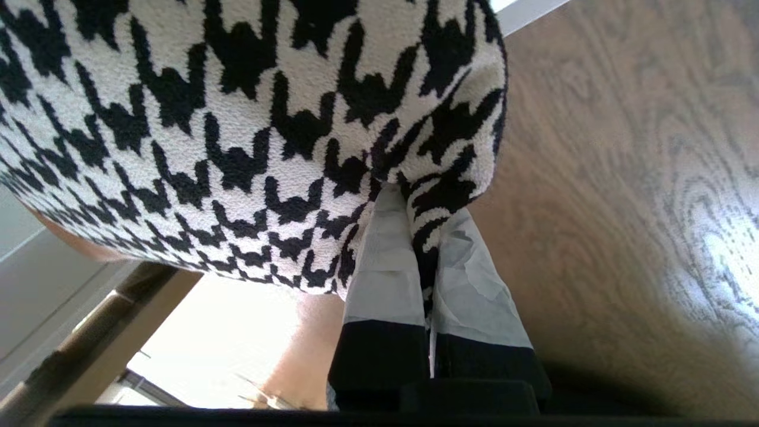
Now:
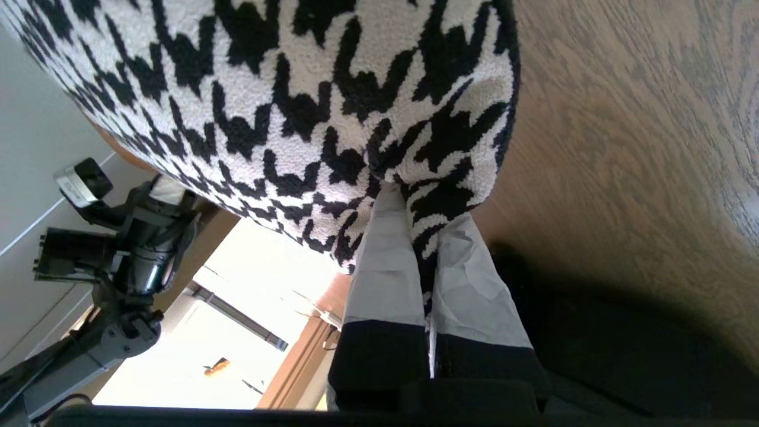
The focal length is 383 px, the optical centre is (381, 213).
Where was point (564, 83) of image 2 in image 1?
[514, 180]
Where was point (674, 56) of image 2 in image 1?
[613, 161]
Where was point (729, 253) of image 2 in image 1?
[678, 337]
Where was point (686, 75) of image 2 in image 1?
[625, 178]
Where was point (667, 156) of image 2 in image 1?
[615, 248]
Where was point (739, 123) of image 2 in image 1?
[675, 221]
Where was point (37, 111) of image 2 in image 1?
out of view
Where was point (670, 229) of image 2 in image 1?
[623, 315]
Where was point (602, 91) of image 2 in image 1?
[550, 188]
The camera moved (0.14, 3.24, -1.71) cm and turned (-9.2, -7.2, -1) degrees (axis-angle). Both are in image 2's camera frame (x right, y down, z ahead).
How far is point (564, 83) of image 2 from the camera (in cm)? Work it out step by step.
Match in image 1: (514, 180)
Lens distortion: small
Without the rotation = (514, 180) rotated by (9.2, 7.2, 1) degrees = (577, 116)
Parallax in y = 116 - 83 = 33 px
Pixels from centre = 116 - 213 = -97 px
Depth = (focal length · move down - pixels from centre · move ahead) / parallax = (383 · 3.24 - (-97) · (-1.71)) / 33 = (1240.92 - 165.87) / 33 = 1075.05 / 33 = 32.6 cm
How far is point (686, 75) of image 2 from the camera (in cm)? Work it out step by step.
Match in image 1: (625, 178)
Lens distortion: small
Without the rotation = (625, 178) rotated by (9.2, 7.2, 1) degrees = (709, 113)
Parallax in y = 113 - 75 = 38 px
Pixels from centre = 113 - 213 = -100 px
Depth = (focal length · move down - pixels from centre · move ahead) / parallax = (383 · 3.24 - (-100) · (-1.71)) / 38 = (1240.92 - 171) / 38 = 1069.92 / 38 = 28.2 cm
